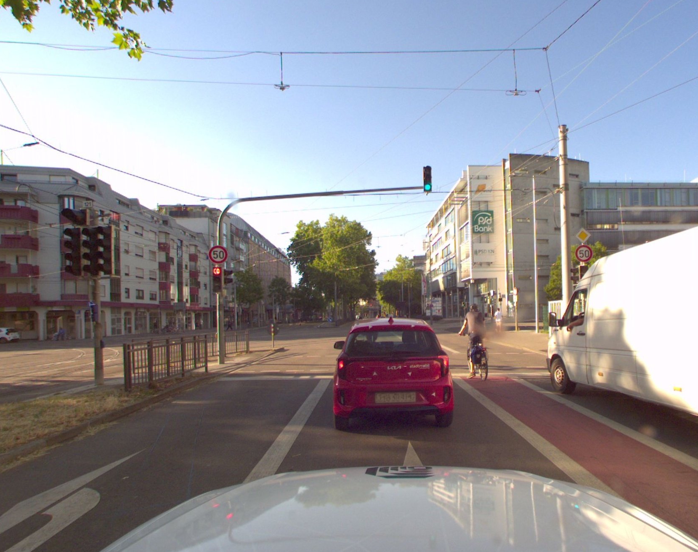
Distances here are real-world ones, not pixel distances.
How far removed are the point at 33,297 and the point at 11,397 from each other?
1627 inches

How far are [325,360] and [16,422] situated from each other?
28.8ft

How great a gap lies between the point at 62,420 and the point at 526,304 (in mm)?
61732

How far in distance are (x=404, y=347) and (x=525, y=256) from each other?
60633mm

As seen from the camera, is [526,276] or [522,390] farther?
[526,276]

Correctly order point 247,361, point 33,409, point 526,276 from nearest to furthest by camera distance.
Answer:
point 33,409 < point 247,361 < point 526,276

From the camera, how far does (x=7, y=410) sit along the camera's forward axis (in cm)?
700

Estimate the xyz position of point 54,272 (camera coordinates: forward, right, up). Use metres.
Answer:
(45.01, -29.12, 0.15)

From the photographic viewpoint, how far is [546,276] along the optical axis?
62.3 meters

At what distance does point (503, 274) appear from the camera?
64549 millimetres

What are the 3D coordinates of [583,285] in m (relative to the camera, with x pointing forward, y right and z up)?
(6.73, 4.13, -0.16)

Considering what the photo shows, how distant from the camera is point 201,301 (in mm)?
77373

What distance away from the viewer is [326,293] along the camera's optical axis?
2513 inches

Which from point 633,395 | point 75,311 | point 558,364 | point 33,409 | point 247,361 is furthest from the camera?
point 75,311

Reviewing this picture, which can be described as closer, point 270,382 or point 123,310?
point 270,382

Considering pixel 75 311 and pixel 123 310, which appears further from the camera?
pixel 123 310

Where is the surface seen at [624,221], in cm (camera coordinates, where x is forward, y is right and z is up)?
(6168, 4437, 875)

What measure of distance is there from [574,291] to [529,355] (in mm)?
8047

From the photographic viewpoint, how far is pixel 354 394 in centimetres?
508

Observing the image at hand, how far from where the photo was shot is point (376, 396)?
4.92 meters

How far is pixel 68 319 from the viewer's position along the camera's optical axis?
4807 cm

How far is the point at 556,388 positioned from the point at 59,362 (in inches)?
763

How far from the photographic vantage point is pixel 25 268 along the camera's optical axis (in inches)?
1706
